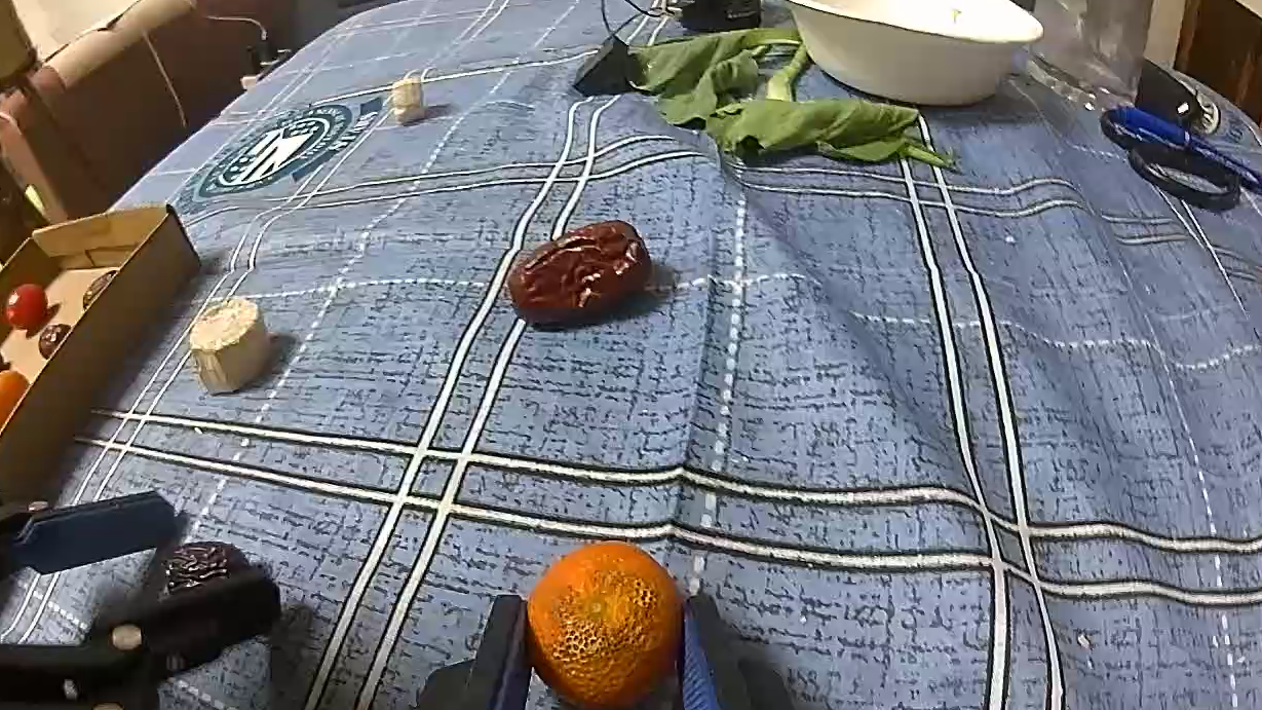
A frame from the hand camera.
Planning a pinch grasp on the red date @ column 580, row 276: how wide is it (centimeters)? 2.6 centimeters.
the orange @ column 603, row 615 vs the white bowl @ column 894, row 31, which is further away The white bowl.
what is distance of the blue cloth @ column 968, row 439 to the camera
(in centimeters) 14.4 centimeters.
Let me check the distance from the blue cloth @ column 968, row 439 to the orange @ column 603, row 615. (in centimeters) 10.8 centimeters.
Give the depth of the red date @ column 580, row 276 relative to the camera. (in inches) 7.1 inches.
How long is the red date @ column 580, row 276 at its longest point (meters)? 0.042 meters.
